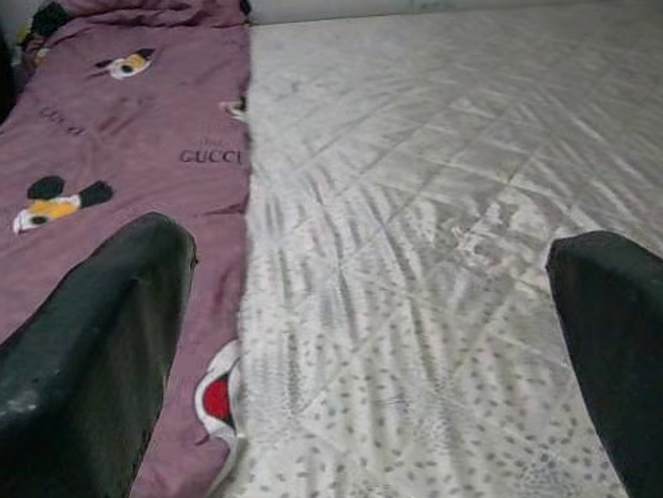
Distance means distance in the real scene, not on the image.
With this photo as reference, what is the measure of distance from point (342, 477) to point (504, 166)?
0.55 metres

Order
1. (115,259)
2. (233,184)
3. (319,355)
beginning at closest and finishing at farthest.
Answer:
(115,259)
(319,355)
(233,184)

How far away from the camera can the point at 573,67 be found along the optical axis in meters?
1.12

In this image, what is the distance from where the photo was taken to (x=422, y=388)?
54.5cm

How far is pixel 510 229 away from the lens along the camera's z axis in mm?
725

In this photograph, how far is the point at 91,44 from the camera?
1.16m

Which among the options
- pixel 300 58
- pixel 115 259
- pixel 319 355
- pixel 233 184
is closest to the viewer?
pixel 115 259

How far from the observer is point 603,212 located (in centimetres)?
74.7

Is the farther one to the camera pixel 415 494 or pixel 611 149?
pixel 611 149

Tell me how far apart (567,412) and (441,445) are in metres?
0.13

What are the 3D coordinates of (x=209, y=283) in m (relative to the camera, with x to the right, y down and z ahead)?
(-0.139, 0.039, 0.625)

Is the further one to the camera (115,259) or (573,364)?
(573,364)

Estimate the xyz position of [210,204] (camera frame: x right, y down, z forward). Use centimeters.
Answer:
(-16.7, -6.2, 75.3)

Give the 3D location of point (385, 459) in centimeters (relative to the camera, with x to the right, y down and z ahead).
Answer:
(4.7, 18.6, 49.2)

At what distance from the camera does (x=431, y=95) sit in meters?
1.03

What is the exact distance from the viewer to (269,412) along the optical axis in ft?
1.74

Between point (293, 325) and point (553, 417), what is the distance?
274 mm

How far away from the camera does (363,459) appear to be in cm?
49.3

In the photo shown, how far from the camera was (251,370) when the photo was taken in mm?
567

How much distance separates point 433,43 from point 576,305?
1.25 m

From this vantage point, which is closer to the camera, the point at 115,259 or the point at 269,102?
the point at 115,259

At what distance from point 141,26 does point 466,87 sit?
2.452 ft

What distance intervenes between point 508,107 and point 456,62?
0.22 m
